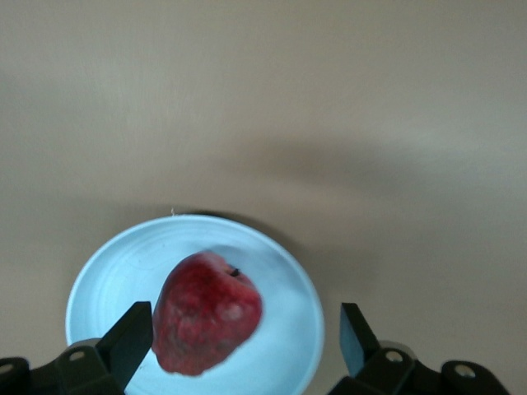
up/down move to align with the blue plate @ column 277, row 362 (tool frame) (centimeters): down by 9
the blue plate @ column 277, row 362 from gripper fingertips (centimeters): 14
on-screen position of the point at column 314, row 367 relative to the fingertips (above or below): below
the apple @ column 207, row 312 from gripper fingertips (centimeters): 5
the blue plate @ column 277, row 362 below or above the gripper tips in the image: below
